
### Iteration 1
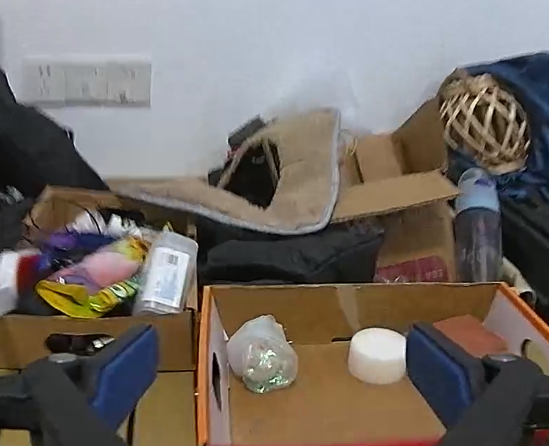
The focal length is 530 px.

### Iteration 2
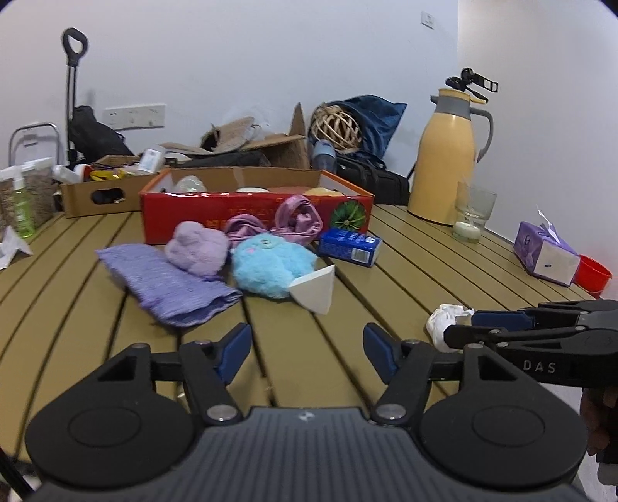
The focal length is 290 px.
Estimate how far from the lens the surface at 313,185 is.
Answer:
59.8 cm
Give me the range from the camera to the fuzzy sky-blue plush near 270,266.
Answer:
26.5 cm
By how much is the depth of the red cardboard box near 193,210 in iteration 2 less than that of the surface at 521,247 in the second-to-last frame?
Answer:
34.3 cm
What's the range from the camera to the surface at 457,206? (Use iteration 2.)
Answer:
50.0 cm
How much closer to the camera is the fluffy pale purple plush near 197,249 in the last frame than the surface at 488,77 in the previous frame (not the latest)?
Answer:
68.1 cm
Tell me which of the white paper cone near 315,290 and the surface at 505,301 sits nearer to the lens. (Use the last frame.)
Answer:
the white paper cone near 315,290
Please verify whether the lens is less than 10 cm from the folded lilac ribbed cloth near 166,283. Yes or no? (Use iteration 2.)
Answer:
no
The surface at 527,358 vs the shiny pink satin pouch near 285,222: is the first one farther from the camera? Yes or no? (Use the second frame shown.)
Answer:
no
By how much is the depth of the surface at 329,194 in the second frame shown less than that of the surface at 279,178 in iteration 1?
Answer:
26.3 cm
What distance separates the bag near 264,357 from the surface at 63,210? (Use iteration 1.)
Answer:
39.4 cm
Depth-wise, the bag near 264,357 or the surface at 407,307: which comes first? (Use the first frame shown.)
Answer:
the bag near 264,357
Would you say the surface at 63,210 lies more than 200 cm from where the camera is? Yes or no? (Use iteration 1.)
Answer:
no
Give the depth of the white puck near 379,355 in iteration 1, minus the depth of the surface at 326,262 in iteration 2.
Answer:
11.1 cm
